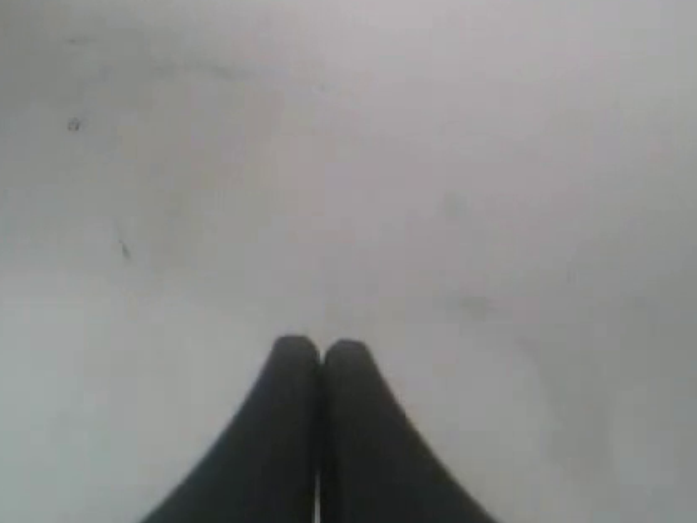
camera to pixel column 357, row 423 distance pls 9.5 cm.
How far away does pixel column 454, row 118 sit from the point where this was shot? 42.6 cm.
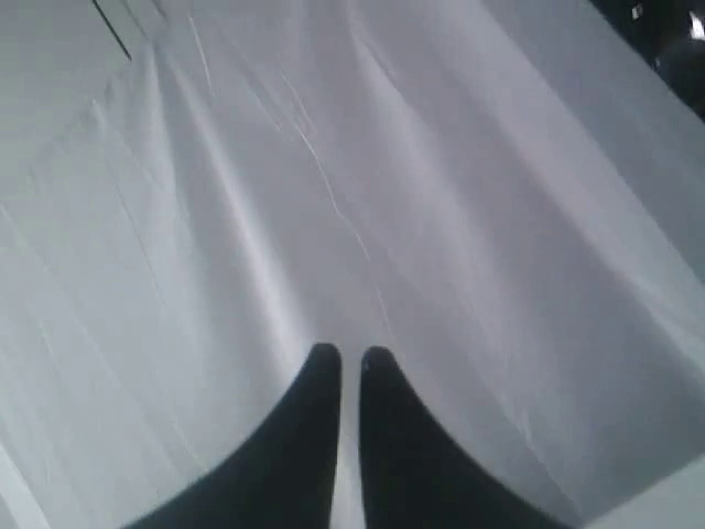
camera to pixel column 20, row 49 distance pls 105.7 cm.
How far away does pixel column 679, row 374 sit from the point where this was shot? 69.2 cm.
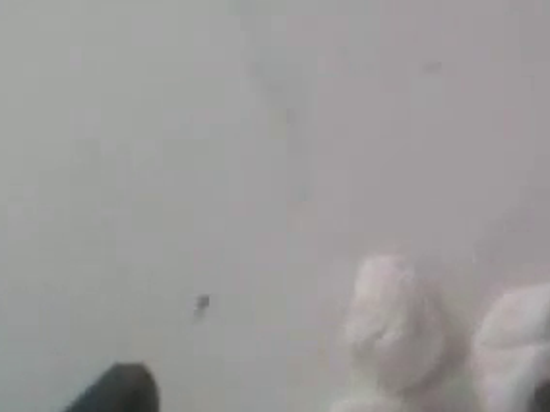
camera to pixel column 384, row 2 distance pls 19.5 cm.
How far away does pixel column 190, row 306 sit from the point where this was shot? 20.0 cm.
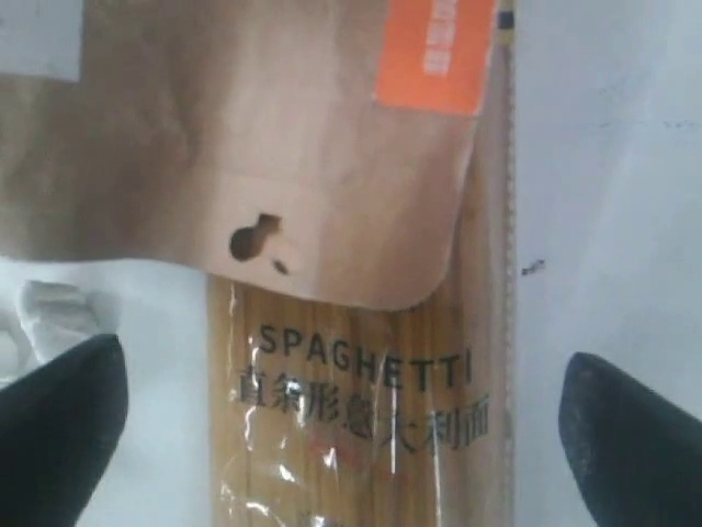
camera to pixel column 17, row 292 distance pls 16.7 cm.
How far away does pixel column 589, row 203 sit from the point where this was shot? 15.0 cm.
